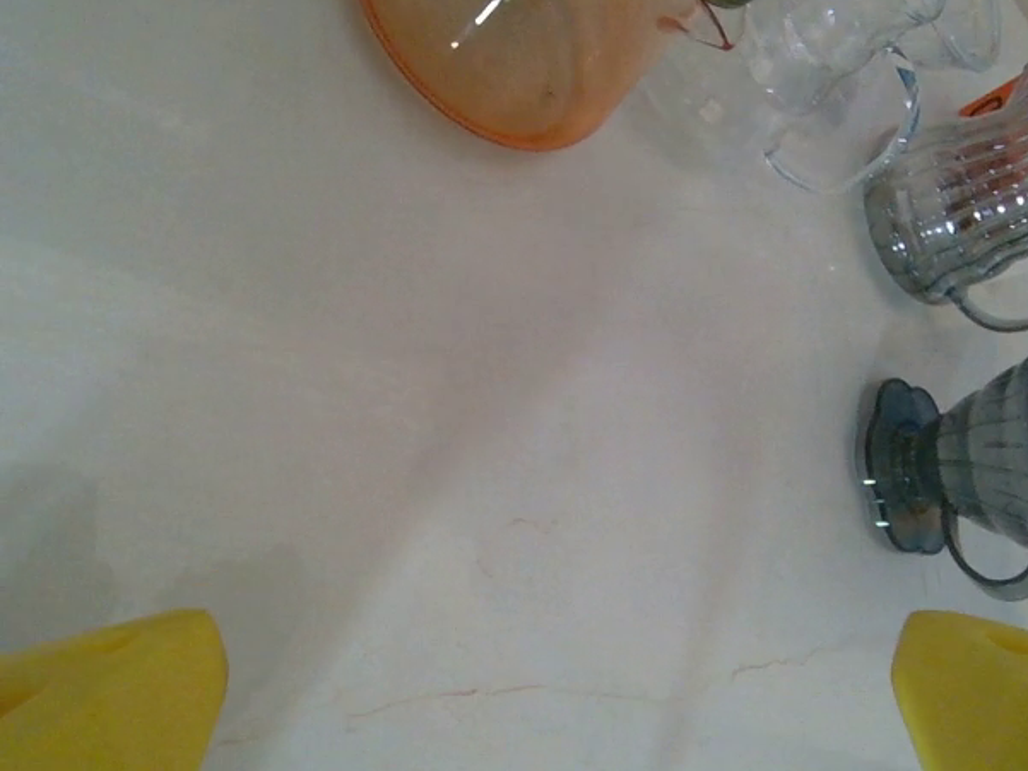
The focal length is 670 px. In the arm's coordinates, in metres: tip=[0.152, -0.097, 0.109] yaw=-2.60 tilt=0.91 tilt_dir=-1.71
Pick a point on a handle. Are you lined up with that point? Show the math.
Handle: at (1020, 587)
Where the gripper would land if lowered vertically: (311, 597)
Error right in the picture ≈ 0.273 m
Error up in the picture ≈ -0.008 m
Picture right, in the arm's axes = (cos(yaw), sin(yaw)) = (cos(-2.60), sin(-2.60)) = (-0.857, -0.516)
Picture up, in the arm's axes = (-sin(yaw), cos(yaw)) = (0.516, -0.857)
Move = error right * picture right + error up * picture up = 0.273 * (-0.857, -0.516) + (-0.008) * (0.516, -0.857) = (-0.238, -0.134) m
Goal = tip + move = (0.152, -0.097) + (-0.238, -0.134) = (-0.086, -0.231) m
Length of the move = sqrt((-0.238)^2 + (-0.134)^2) = 0.273 m
Lined up (within 0.02 m)? 0.273 >= 0.02, so no
